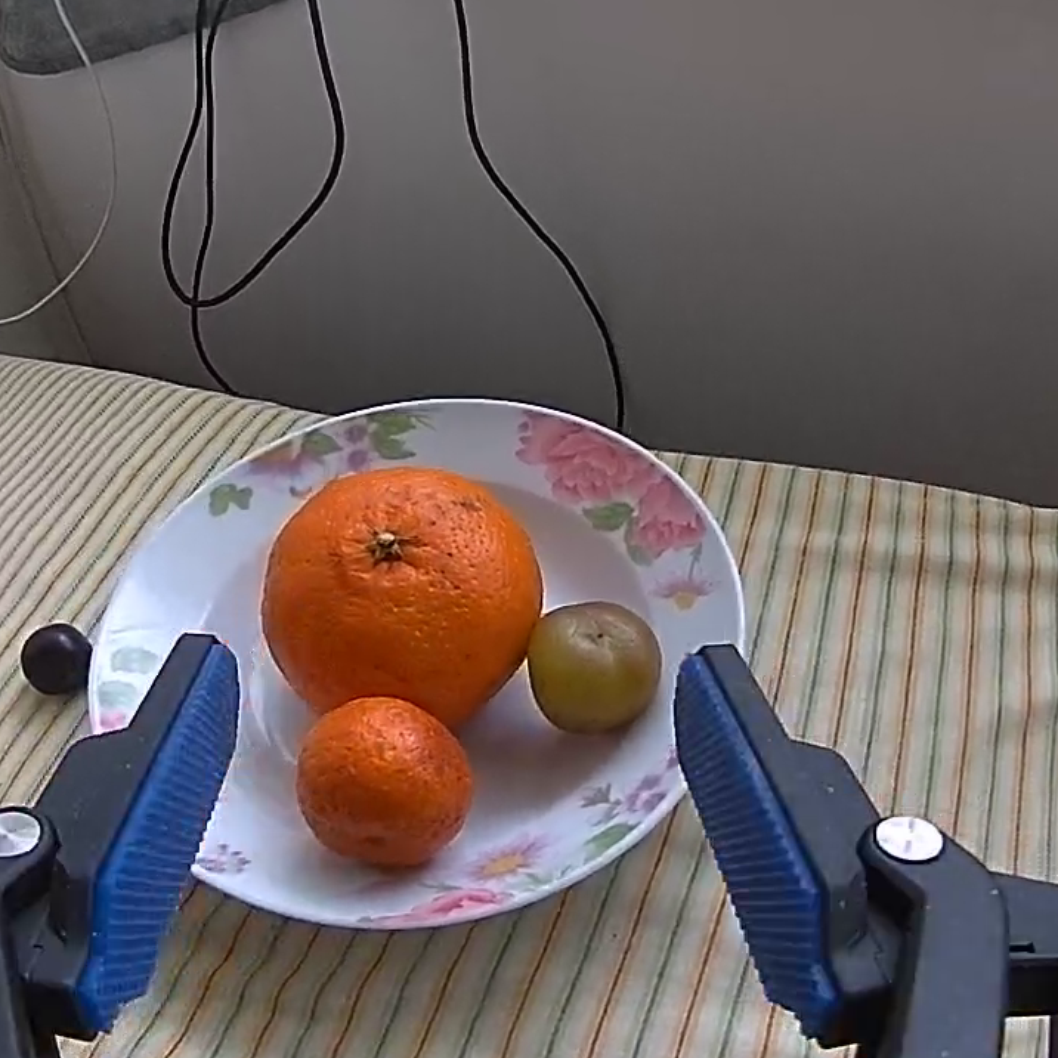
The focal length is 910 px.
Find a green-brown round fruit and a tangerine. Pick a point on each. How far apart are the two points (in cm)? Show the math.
Green-brown round fruit: pixel (593, 664), depth ≈ 20.9 cm
Tangerine: pixel (405, 584), depth ≈ 21.0 cm
Difference across the image ≈ 4.8 cm
Depth difference = 21.0 - 20.9 = 0.1 cm
Distance = √(difference across the image² + depth difference²) = √(4.8² + 0.1²) = 4.8 cm
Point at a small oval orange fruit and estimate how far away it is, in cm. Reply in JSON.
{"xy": [380, 770], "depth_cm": 17.8}
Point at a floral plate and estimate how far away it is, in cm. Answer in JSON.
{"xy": [609, 516], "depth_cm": 26.8}
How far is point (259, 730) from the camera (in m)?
0.243
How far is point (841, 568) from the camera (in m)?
0.263
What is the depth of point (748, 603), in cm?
26.1
